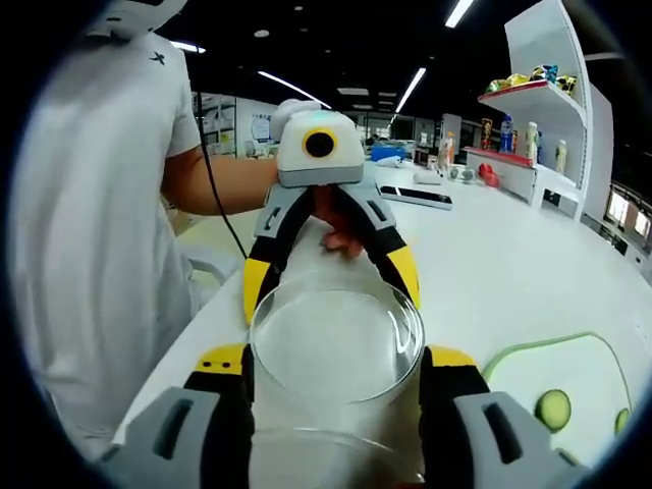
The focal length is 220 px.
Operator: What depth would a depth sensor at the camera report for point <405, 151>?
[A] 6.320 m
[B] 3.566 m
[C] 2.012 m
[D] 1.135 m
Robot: D
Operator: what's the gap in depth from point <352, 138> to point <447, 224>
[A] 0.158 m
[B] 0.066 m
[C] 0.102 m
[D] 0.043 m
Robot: A
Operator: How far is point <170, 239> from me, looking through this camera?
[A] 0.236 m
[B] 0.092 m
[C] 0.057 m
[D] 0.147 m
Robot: A
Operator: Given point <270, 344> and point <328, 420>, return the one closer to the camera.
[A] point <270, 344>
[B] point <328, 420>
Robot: B
